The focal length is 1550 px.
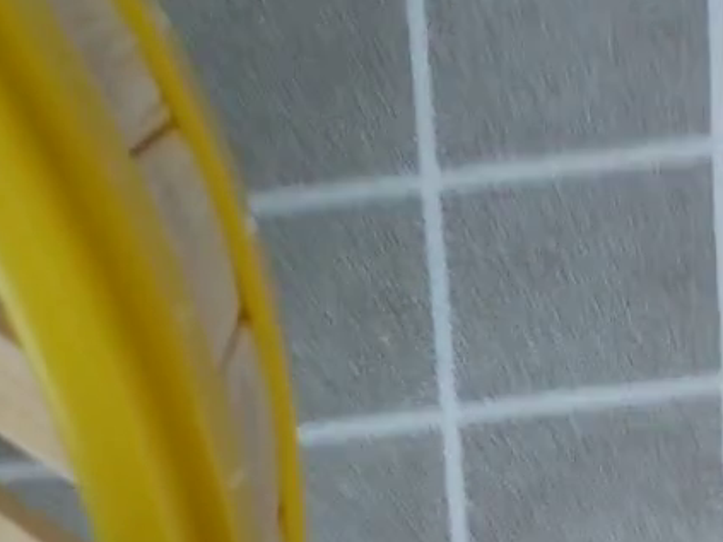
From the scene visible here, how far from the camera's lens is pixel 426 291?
0.256 meters

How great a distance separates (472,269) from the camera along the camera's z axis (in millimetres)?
257

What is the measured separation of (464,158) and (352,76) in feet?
0.074

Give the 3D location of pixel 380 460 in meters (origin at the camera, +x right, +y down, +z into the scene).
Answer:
(0.003, 0.032, 0.263)

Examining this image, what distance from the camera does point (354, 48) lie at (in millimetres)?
244

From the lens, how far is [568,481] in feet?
0.883

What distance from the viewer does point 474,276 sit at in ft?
0.844

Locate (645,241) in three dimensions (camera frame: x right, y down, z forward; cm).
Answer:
(4.5, -0.5, 26.0)

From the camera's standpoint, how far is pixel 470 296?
0.258 m

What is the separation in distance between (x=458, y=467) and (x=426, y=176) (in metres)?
0.051

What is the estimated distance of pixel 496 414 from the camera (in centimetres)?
26.4

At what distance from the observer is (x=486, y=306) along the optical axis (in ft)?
0.849

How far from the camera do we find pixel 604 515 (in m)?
0.272

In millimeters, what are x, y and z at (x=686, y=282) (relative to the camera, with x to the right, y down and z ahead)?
(53, 2, 263)
